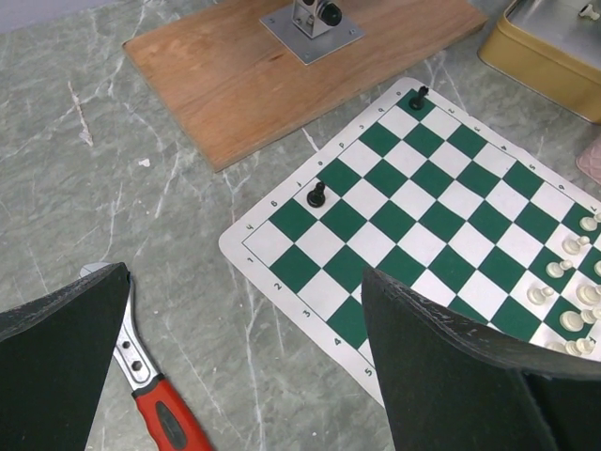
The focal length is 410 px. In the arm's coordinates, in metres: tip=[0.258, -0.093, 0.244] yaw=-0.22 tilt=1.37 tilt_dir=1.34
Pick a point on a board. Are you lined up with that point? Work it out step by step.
Board: pixel (447, 210)
Where the gripper would land if it went straight down: (243, 370)
Offset right in the image ≈ 0.212 m
Offset up in the image ≈ 0.162 m
Image right, in the arm's axes = (cos(yaw), sin(yaw)) = (cos(-0.22), sin(-0.22)) = (0.976, -0.218)
Image up, in the arm's axes = (-sin(yaw), cos(yaw)) = (0.218, 0.976)
Move = offset right · image right + offset up · image up = 0.212 · (0.976, -0.218) + 0.162 · (0.218, 0.976) = (0.242, 0.112) m
Goal = tip + move = (0.258, -0.093) + (0.242, 0.112) = (0.500, 0.019) m
Distance to move = √(0.242² + 0.112²) = 0.267 m
Lined up (within 0.02 m)? 0.267 ≥ 0.02, so no
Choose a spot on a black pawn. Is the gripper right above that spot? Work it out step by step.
Black pawn: pixel (317, 194)
Where the gripper would land if it went straight down: (243, 370)
Offset right in the image ≈ 0.071 m
Offset up in the image ≈ 0.172 m
Image right, in the arm's axes = (cos(yaw), sin(yaw)) = (cos(-0.22), sin(-0.22)) = (0.976, -0.218)
Image up, in the arm's axes = (-sin(yaw), cos(yaw)) = (0.218, 0.976)
Move = offset right · image right + offset up · image up = 0.071 · (0.976, -0.218) + 0.172 · (0.218, 0.976) = (0.107, 0.152) m
Goal = tip + move = (0.258, -0.093) + (0.107, 0.152) = (0.365, 0.059) m
Distance to move = √(0.107² + 0.152²) = 0.186 m
Lined up (within 0.02 m)? 0.186 ≥ 0.02, so no
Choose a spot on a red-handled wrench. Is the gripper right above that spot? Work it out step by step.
Red-handled wrench: pixel (174, 427)
Where the gripper would land if it went straight down: (243, 370)
Offset right in the image ≈ -0.055 m
Offset up in the image ≈ -0.047 m
Image right, in the arm's axes = (cos(yaw), sin(yaw)) = (cos(-0.22), sin(-0.22)) = (0.976, -0.218)
Image up, in the arm's axes = (-sin(yaw), cos(yaw)) = (0.218, 0.976)
Move = offset right · image right + offset up · image up = -0.055 · (0.976, -0.218) + (-0.047) · (0.218, 0.976) = (-0.064, -0.034) m
Goal = tip + move = (0.258, -0.093) + (-0.064, -0.034) = (0.194, -0.127) m
Distance to move = √((-0.064)² + (-0.034)²) = 0.072 m
Lined up (within 0.02 m)? 0.072 ≥ 0.02, so no
